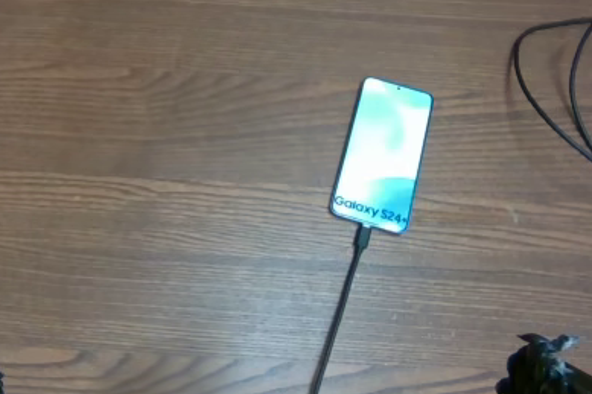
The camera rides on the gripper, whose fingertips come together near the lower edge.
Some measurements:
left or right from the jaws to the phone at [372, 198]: right
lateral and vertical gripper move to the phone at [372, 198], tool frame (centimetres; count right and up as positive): [13, -13]
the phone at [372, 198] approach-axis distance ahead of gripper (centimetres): 36
